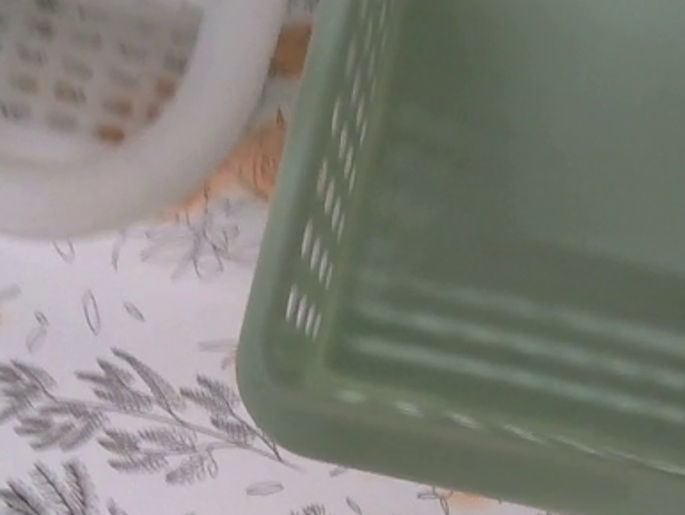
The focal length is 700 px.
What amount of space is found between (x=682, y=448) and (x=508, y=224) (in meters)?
0.09

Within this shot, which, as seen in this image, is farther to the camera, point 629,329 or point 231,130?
point 629,329

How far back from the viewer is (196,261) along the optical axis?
22.6cm

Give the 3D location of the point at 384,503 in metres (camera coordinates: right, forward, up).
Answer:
(0.013, 0.209, -0.076)

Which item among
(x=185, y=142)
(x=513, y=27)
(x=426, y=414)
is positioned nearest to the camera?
(x=185, y=142)

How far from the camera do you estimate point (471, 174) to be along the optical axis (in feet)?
0.75

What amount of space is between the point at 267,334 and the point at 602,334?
0.13 meters

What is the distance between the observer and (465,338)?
0.22 m

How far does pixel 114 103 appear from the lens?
0.762 feet

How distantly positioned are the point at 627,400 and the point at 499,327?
0.152ft

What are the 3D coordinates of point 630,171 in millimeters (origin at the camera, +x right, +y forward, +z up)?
(95, 227, 28)

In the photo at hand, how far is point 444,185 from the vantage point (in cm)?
22.9

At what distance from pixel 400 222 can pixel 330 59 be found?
0.08m

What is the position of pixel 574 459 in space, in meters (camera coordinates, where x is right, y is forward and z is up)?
(0.046, 0.133, -0.040)

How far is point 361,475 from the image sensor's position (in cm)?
21.1

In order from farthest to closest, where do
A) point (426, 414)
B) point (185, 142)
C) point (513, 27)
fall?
point (513, 27) → point (426, 414) → point (185, 142)

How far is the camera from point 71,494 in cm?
21.3

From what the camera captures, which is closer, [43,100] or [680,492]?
[680,492]

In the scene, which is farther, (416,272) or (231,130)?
(416,272)

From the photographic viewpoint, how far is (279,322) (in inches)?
5.80

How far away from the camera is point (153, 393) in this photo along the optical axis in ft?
0.72

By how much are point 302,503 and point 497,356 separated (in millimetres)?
77

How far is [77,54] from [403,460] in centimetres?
17.9
